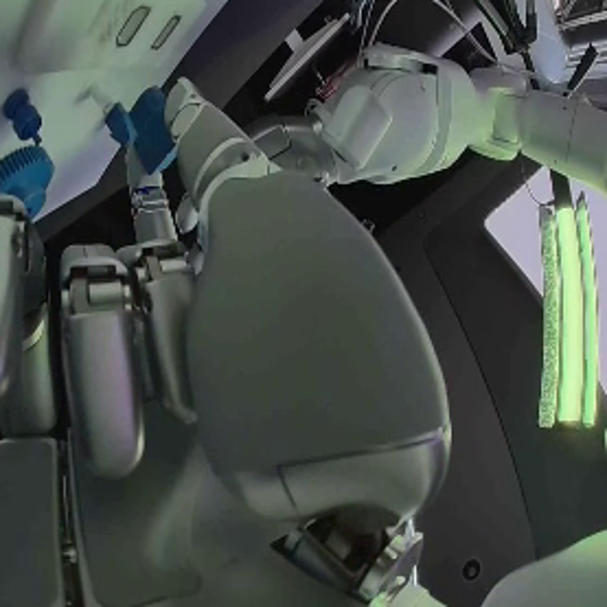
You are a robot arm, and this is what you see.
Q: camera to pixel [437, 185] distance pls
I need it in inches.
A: about 115in
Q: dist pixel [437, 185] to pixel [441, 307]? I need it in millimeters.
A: about 1297mm
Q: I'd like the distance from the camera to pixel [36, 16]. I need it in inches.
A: about 2in
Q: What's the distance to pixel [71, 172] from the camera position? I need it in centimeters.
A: about 19cm
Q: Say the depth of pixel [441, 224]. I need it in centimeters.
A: about 262cm
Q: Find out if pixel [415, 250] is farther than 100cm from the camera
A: yes
